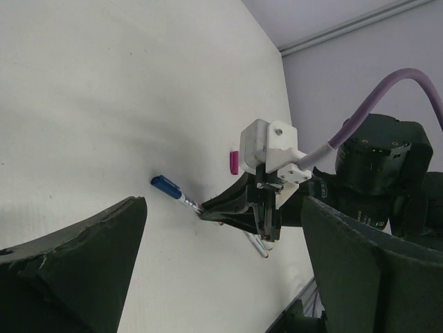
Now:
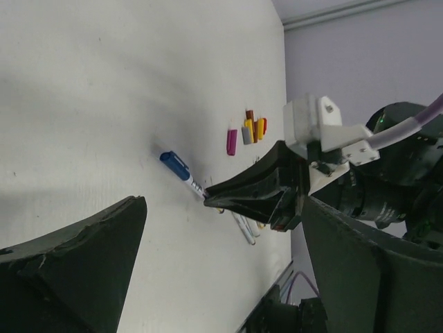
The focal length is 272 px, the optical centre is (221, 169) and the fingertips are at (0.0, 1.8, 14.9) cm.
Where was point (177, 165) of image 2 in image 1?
[168, 187]
